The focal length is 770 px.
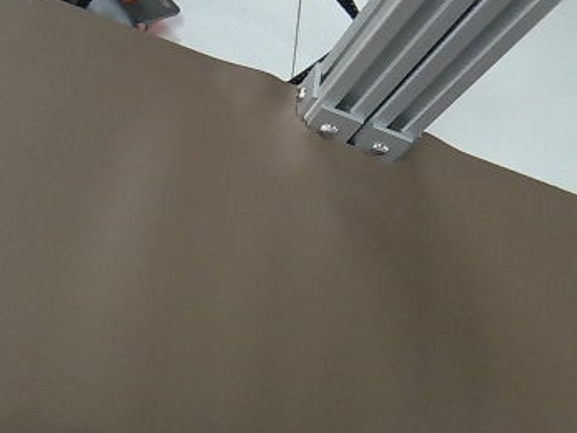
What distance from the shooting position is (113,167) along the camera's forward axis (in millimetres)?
375

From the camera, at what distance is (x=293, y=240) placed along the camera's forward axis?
40.4 cm

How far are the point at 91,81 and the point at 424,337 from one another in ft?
0.721

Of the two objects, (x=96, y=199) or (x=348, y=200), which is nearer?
(x=96, y=199)

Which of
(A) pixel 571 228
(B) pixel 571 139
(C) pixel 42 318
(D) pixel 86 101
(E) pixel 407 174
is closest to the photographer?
(C) pixel 42 318

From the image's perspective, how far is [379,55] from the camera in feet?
1.310

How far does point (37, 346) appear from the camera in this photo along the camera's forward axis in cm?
31.5

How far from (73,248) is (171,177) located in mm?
67

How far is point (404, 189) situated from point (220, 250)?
0.433 ft

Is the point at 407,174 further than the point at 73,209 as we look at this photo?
Yes

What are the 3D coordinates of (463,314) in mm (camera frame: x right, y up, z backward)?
(98, -55, -433)

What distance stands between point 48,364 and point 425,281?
0.699 feet

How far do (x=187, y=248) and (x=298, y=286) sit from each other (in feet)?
0.199

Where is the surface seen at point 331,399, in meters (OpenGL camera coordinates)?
(0.021, -0.088, -0.367)

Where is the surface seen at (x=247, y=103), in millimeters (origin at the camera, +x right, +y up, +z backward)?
(-23, 63, -433)

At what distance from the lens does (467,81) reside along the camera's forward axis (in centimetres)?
40.8

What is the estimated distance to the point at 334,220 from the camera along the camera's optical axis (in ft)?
1.386

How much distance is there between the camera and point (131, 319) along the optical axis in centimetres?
34.1

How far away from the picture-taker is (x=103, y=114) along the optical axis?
38.8 centimetres

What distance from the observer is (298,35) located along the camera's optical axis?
0.605m

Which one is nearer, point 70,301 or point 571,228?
point 70,301

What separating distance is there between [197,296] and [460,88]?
0.583ft

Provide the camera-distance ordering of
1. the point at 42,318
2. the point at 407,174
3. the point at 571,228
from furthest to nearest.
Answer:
the point at 571,228, the point at 407,174, the point at 42,318
